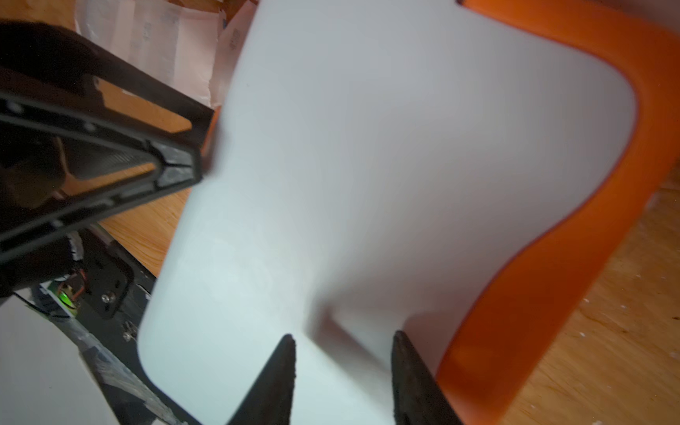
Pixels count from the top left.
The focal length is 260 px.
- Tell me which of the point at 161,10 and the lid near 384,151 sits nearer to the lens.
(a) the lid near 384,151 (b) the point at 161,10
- (a)
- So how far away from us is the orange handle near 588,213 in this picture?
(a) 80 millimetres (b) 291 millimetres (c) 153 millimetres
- (a)
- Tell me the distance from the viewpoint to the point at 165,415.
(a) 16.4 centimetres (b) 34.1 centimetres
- (b)
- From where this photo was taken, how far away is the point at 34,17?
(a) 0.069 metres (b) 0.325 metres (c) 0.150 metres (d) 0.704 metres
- (b)
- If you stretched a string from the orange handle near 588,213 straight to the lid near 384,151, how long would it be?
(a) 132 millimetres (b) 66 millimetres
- (b)
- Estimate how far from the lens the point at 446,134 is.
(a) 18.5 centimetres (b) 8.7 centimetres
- (b)
